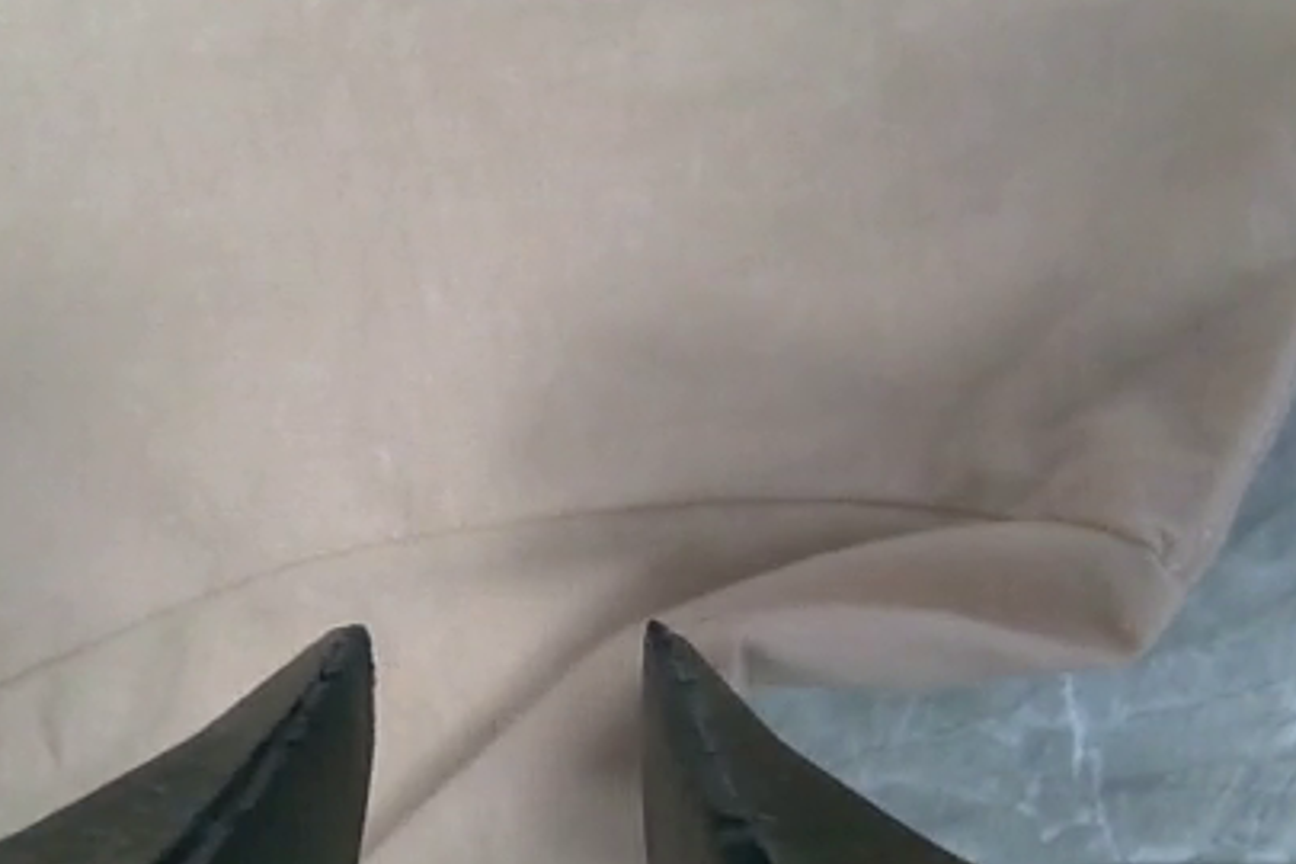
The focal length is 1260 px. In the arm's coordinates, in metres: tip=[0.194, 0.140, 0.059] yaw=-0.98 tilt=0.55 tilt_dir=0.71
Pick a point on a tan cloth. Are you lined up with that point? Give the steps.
Tan cloth: at (132, 219)
Spot straight below the gripper: (538, 524)
Gap right in the picture ≈ -0.059 m
Gap up in the picture ≈ 0.047 m
Picture right, in the arm's axes = (cos(yaw), sin(yaw)) = (cos(-0.98), sin(-0.98)) = (0.557, -0.830)
Picture up, in the arm's axes = (-sin(yaw), cos(yaw)) = (0.830, 0.557)
Move = gap right × picture right + gap up × picture up = -0.059 × (0.557, -0.830) + 0.047 × (0.830, 0.557) = (0.006, 0.075) m
Target = tip + move = (0.194, 0.140) + (0.006, 0.075) = (0.200, 0.215) m
Length of the move = √(0.006² + 0.075²) = 0.075 m
Lined up (within 0.02 m)? 0.075 ≥ 0.02, so no
